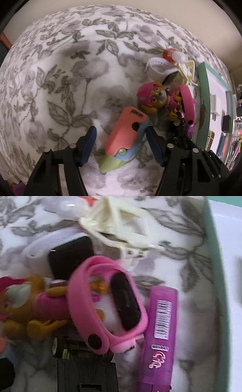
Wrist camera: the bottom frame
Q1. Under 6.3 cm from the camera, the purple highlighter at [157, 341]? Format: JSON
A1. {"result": false}

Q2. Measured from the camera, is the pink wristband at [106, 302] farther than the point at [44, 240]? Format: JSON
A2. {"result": false}

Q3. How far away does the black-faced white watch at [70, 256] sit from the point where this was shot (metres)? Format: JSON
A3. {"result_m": 0.15}

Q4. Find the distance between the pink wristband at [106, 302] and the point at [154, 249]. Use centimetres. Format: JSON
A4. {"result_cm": 7}

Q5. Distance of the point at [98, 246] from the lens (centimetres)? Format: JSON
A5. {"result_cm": 16}

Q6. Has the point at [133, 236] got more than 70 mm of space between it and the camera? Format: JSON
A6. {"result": true}

